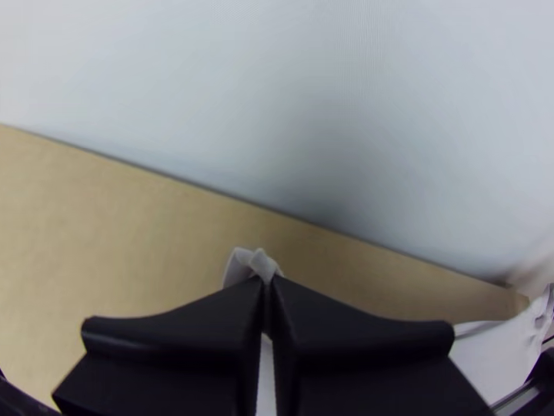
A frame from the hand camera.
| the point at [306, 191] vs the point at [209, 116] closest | The point at [209, 116] |
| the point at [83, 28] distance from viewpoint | 12cm |
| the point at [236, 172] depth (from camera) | 24cm |
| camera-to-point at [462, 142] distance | 21cm |
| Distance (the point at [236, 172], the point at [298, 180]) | 6cm |
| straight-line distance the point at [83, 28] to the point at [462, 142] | 34cm |
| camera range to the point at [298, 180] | 25cm |
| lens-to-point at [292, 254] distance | 23cm |
